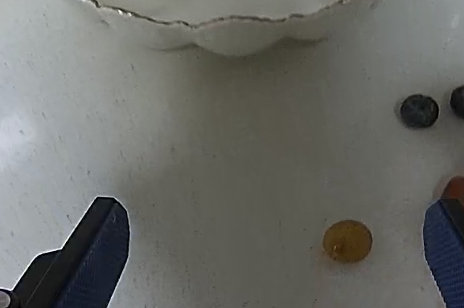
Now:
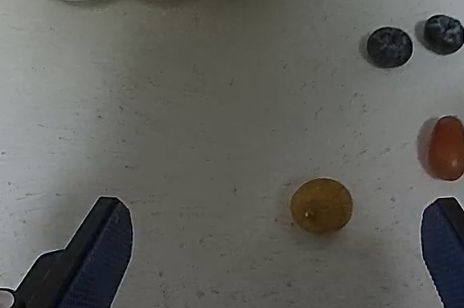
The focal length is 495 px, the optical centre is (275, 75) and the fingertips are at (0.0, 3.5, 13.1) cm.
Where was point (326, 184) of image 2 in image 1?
[353, 224]
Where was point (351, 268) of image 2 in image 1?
[368, 293]
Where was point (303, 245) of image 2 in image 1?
[329, 272]
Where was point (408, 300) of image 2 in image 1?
out of view
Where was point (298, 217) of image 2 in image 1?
[328, 249]
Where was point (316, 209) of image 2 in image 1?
[343, 244]
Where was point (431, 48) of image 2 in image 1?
[455, 114]
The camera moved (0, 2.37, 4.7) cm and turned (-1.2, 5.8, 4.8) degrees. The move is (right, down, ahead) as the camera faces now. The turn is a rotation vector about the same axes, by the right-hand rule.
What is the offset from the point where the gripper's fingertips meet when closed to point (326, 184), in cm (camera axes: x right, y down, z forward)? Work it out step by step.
In image 1: (353, 224)
Lens distortion: too large to triangulate
Depth ≈ 18.4 cm
Right of the camera = (x − centre x) × depth / focal length = (326 − 275) × 18.4 / 495 = 1.9 cm
Down from the camera = (y − centre y) × depth / focal length = (184 − 75) × 18.4 / 495 = 4.1 cm
From the fingertips = (right, down, depth) − fingertips = (1.9, 4.1, 18.4) − (0.0, 3.5, 13.1) = (1.9, 0.6, 5.3) cm
Would closing now pinch that exact spot? no
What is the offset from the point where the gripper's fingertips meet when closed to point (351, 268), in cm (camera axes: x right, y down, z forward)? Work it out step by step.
In image 1: (368, 293)
Lens distortion: too large to triangulate
Depth ≈ 18.0 cm
Right of the camera ≈ 3.0 cm
Down from the camera ≈ 7.5 cm
From the fingertips = (right, down, depth) − fingertips = (3.0, 7.5, 18.0) − (0.0, 3.5, 13.1) = (3.0, 4.0, 4.9) cm
Would closing now pinch that exact spot? no
